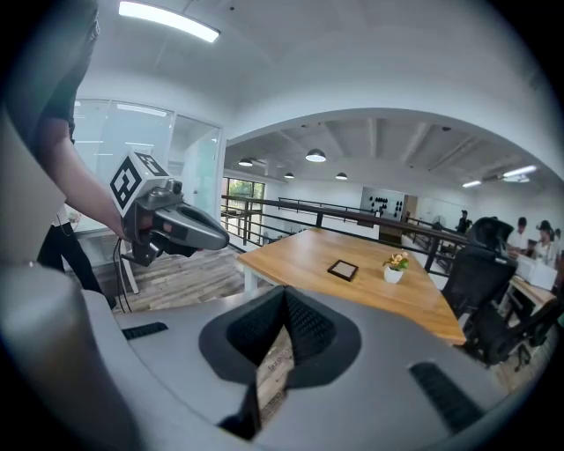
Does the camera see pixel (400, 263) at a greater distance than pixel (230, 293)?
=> no
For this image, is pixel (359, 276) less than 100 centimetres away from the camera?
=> yes
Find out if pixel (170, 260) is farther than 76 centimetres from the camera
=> yes
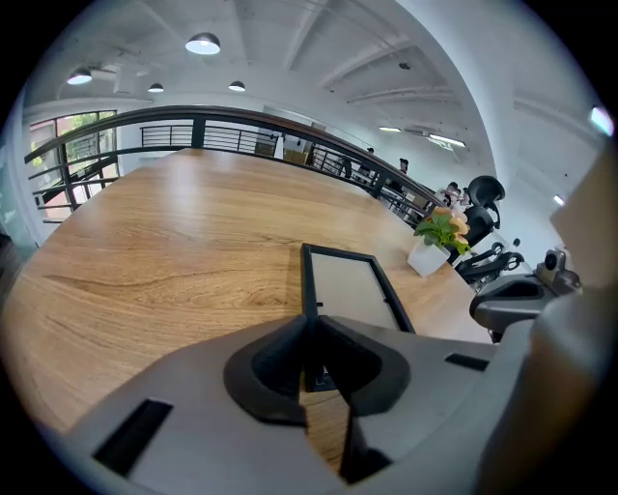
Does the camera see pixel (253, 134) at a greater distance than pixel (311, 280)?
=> yes
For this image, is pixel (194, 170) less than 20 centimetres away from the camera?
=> no
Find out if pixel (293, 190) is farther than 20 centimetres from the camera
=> yes
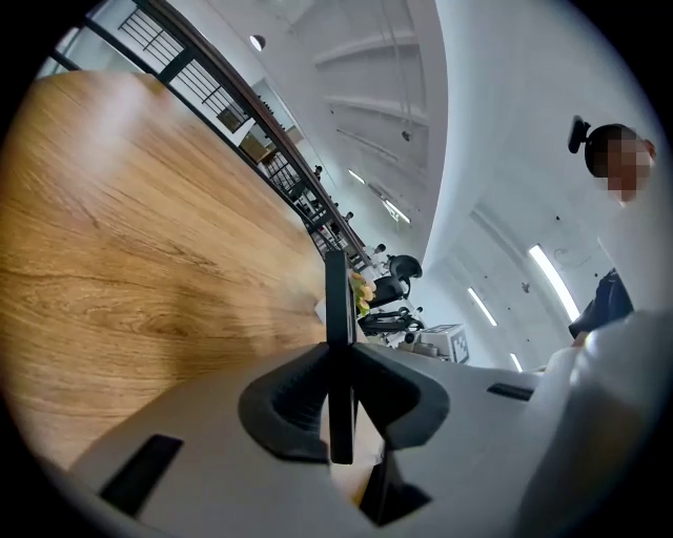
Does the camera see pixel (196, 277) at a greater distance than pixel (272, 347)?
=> no
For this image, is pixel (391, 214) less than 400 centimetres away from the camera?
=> no
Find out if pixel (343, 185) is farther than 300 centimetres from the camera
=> yes
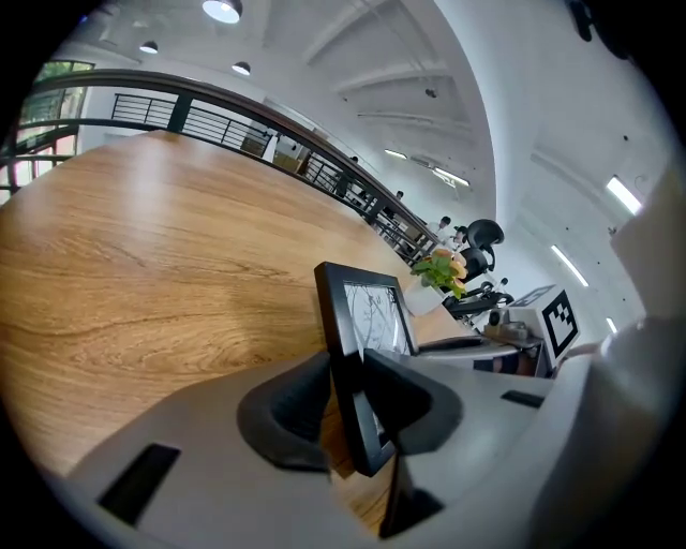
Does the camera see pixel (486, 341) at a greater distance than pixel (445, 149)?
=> no
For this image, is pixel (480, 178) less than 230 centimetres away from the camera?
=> no
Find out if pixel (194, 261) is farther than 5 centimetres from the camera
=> yes
